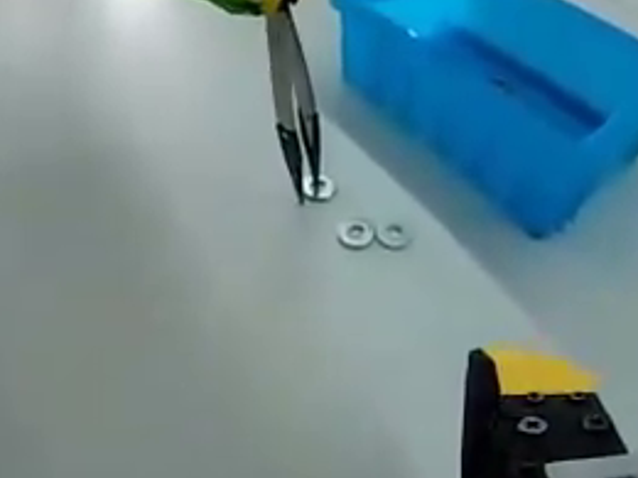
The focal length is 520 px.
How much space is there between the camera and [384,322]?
0.19 m

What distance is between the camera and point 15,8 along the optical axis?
37.4 cm

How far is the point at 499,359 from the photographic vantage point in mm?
119

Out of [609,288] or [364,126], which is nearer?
[609,288]

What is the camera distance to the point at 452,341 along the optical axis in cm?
18.4

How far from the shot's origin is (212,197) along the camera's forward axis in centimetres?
22.9

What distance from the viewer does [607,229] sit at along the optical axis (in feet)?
0.71

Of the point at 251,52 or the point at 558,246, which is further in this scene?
the point at 251,52

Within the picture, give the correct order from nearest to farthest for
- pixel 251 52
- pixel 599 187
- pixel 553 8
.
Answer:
pixel 599 187 → pixel 553 8 → pixel 251 52

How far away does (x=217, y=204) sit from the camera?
22.5 centimetres

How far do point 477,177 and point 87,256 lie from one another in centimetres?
17.5

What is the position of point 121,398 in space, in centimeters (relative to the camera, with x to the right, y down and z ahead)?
(-6.3, 5.7, 16.3)

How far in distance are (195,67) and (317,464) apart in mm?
243

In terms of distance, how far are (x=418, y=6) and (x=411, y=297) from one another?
19.1 centimetres

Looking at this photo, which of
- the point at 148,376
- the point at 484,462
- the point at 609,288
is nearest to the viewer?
the point at 484,462

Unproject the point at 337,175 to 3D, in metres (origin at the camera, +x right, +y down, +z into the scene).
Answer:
(0.009, -0.029, 0.239)

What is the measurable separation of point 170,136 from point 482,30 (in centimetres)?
21.4

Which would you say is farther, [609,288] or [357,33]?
[357,33]

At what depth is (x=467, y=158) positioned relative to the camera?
0.23 meters

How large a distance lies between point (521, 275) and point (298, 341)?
9.4 cm

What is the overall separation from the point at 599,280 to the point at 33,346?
22.7 centimetres

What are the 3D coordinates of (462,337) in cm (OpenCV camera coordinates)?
(5.4, 3.7, 18.5)

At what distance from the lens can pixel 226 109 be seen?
272 mm
